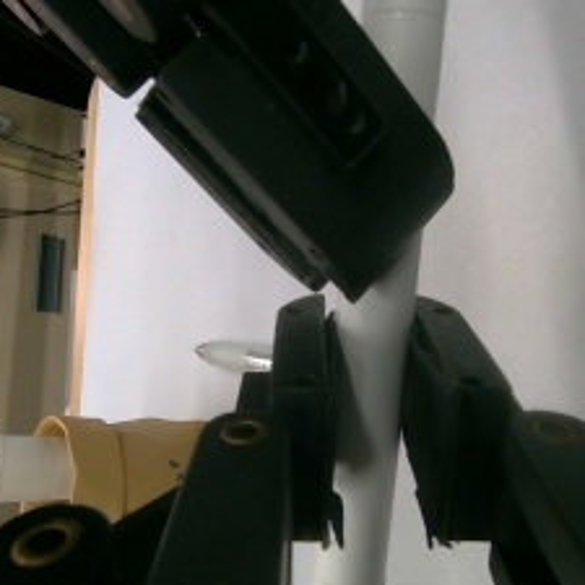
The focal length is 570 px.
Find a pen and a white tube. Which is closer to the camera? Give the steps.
Pen: at (245, 357), depth ≈ 24.4 cm
White tube: at (22, 461), depth ≈ 20.3 cm
Comparison: 20.3 < 24.4
Closer to the camera: white tube
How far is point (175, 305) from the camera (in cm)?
32.5
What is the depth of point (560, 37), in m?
0.16
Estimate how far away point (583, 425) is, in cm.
7.0
